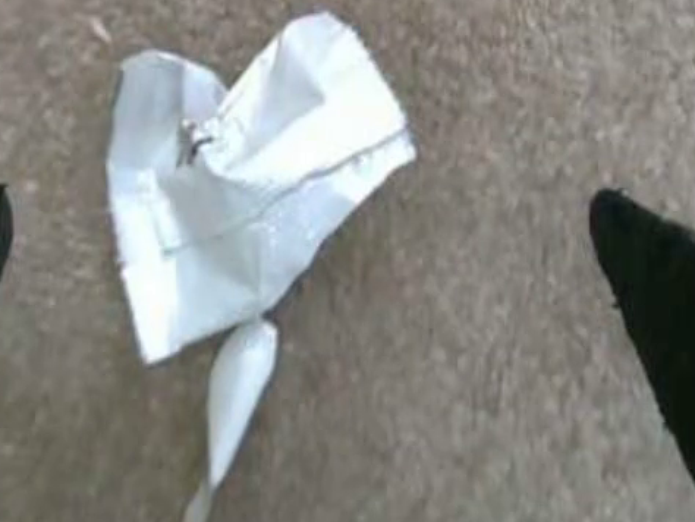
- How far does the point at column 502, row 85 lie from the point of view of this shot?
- about 20.6 cm
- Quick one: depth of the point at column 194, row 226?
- about 18.5 cm
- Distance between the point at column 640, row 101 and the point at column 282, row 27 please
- about 10.1 cm
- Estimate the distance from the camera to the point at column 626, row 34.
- about 21.0 cm
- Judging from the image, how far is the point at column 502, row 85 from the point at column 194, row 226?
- about 9.1 cm
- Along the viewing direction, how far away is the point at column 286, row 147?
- about 18.2 cm
